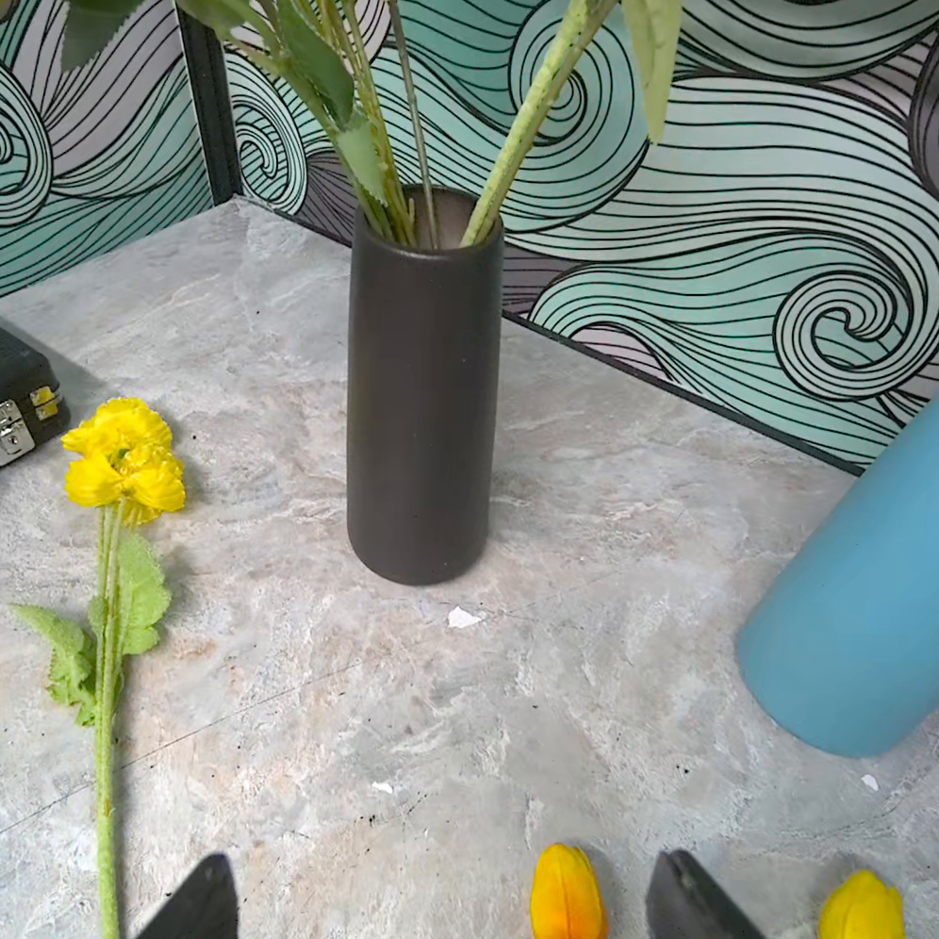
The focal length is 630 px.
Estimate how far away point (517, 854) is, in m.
0.331
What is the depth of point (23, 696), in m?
0.364
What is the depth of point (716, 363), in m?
0.596
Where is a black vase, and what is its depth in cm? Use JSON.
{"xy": [424, 295], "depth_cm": 29.5}
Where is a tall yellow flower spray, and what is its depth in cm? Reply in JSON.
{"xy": [123, 480], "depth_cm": 42.7}
